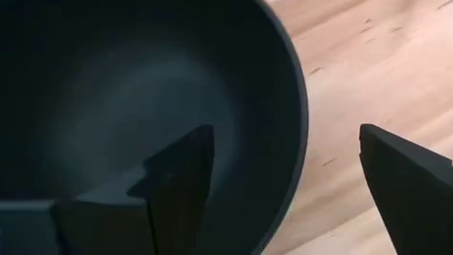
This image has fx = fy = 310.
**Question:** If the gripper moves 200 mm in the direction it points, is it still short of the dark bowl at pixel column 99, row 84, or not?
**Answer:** No

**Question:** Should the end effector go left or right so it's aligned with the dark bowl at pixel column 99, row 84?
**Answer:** Left

